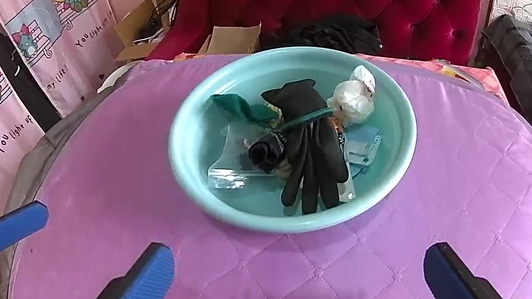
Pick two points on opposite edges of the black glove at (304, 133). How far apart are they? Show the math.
Physical span: about 13.2 cm
Endpoints: (294, 81), (318, 201)
Span in the image = sqrt((318 - 294)^2 + (201 - 81)^2) = 122 px
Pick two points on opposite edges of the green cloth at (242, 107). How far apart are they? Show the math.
Physical span: about 8.5 cm
Endpoints: (211, 96), (273, 119)
Span in the image = sqrt((273 - 211)^2 + (119 - 96)^2) = 66 px
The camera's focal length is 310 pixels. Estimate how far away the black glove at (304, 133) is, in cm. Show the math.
Distance = focal length * physical span / span in the image = 310 * 13.2 / 122 = 33.5 cm
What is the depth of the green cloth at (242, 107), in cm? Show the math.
Distance = focal length * physical span / span in the image = 310 * 8.5 / 66 = 39.9 cm
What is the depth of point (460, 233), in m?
0.313
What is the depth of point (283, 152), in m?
0.333
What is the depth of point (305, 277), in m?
0.307
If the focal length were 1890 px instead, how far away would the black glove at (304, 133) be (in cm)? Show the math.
Distance = focal length * physical span / span in the image = 1890 * 13.2 / 122 = 204.5 cm
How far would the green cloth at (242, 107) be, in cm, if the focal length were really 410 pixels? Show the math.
Distance = focal length * physical span / span in the image = 410 * 8.5 / 66 = 52.8 cm
